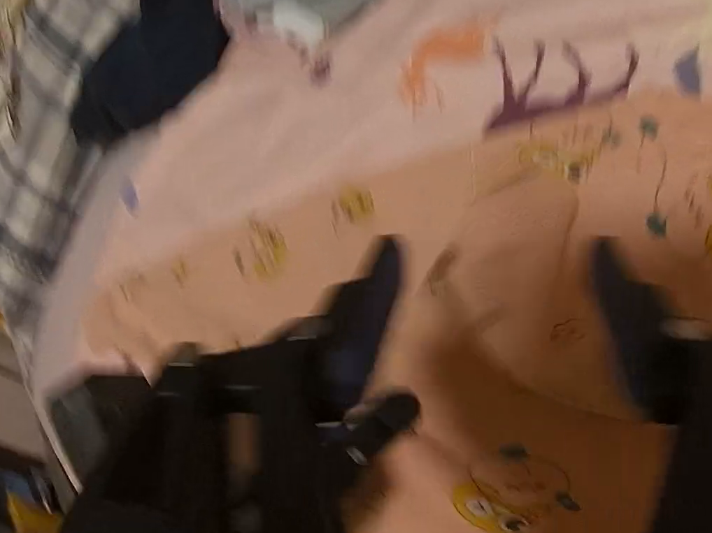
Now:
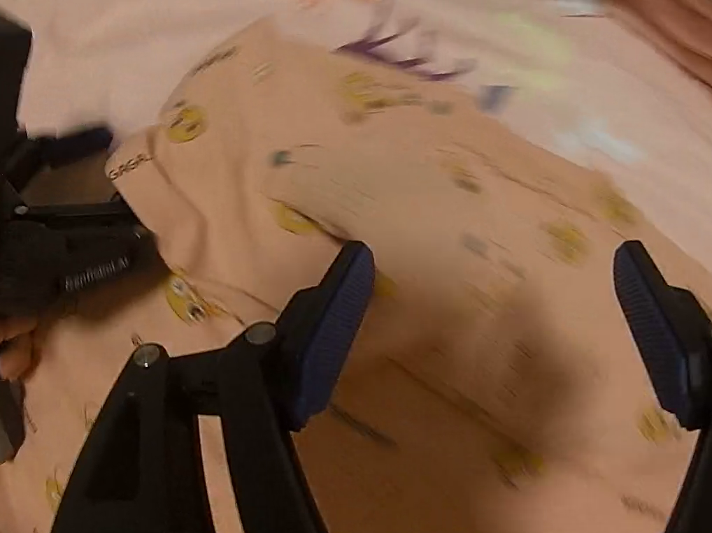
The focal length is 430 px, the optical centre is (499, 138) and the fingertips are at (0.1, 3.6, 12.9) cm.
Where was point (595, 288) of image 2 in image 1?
out of view
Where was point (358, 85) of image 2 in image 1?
[539, 160]
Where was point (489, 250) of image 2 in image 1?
out of view
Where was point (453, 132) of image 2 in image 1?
[680, 145]
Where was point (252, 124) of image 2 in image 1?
[452, 278]
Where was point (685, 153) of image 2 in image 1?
out of view
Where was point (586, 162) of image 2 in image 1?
out of view
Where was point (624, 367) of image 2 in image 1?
out of view
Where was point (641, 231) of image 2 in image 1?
out of view
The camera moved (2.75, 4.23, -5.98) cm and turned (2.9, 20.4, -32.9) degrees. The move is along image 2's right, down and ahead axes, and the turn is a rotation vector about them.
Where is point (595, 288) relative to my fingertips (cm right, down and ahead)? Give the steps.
Same point in image 1: out of view, so can't triangulate
Depth ≈ 22.5 cm
Right of the camera ≈ 5.3 cm
Down from the camera ≈ 8.4 cm
From the fingertips = (right, down, depth) − fingertips = (5.3, 8.4, 22.5) − (0.1, 3.6, 12.9) = (5.2, 4.8, 9.6) cm
Would the fingertips close on that exact spot? no
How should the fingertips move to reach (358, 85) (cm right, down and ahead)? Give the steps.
Same point in image 1: (539, 160)
Lens distortion: small
Corrected for the turn = (539, 160) rotated by (-2.9, -20.4, 32.9) degrees = (366, 157)
Disparity in y = 157 − 85 = 72 px
Pixels from centre = 157 − 138 = 19 px
Depth = (focal length × move down − pixels from centre × move ahead) ÷ disparity = (430 × 4.23 − 19 × (-5.98)) ÷ 72 = (1818.9 − (-113.62)) ÷ 72 = 1932.52 ÷ 72 = 26.8 cm
Right of the camera ≈ -9.2 cm
Down from the camera ≈ -3.4 cm
From the fingertips = (right, down, depth) − fingertips = (-9.2, -3.4, 26.8) − (0.1, 3.6, 12.9) = (-9.3, -7.0, 13.9) cm
Would the fingertips close on that exact spot? no
